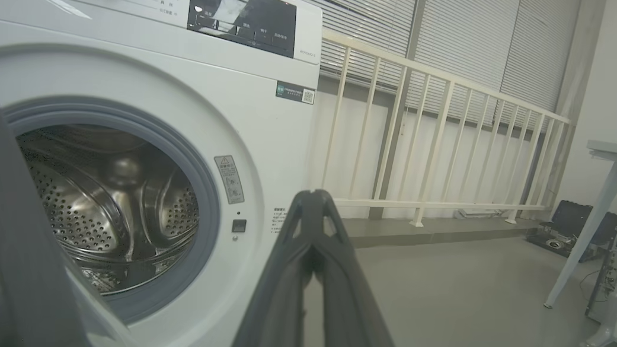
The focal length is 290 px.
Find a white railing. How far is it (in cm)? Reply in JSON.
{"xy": [485, 171], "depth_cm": 193.0}
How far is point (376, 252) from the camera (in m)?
1.436
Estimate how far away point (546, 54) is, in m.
2.168
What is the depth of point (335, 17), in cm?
140.0
